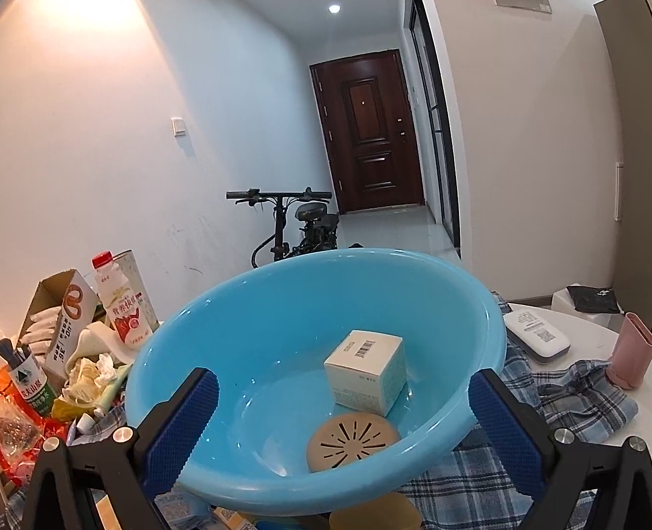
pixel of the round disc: (x=351, y=443)
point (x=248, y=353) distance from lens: 32.9 centimeters.
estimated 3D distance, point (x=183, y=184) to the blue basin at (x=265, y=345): 116.0 centimeters.
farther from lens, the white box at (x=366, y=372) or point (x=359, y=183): Point (x=359, y=183).
